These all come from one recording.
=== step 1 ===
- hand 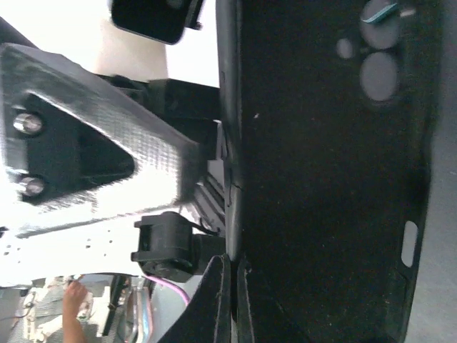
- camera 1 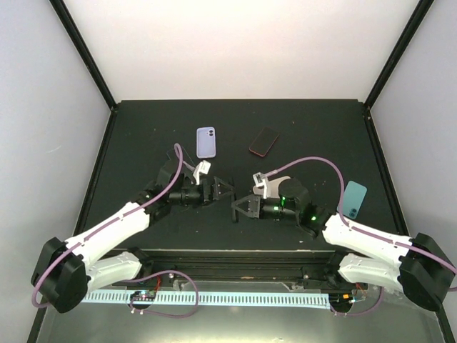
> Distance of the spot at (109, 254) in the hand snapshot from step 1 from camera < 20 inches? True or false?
True.
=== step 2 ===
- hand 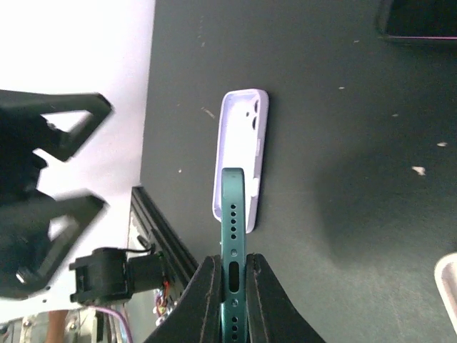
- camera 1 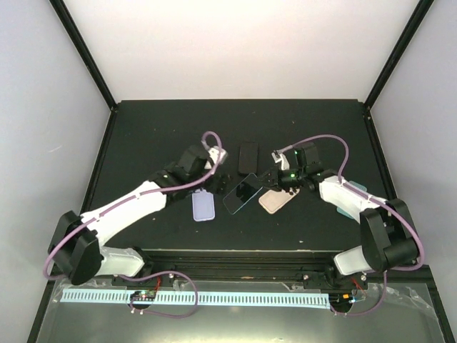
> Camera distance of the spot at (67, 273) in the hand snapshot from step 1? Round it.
It's roughly 14 inches from the lens.
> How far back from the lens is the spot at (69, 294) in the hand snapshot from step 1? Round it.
The depth is 43 inches.
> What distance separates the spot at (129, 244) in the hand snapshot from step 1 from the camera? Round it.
15 inches from the camera.
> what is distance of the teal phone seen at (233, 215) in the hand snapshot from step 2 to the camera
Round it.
Its depth is about 3 inches.
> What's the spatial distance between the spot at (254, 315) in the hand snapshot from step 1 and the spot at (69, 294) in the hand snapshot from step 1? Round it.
Somewhere around 51 inches.
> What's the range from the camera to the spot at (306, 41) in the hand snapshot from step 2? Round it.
About 9 inches from the camera.
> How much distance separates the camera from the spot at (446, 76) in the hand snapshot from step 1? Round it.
The depth is 9 inches.
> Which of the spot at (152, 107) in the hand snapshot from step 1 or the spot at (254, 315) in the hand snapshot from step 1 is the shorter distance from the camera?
It looks like the spot at (254, 315) in the hand snapshot from step 1 is nearer.
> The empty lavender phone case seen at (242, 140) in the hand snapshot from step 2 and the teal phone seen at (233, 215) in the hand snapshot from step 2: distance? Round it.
About 9 inches.
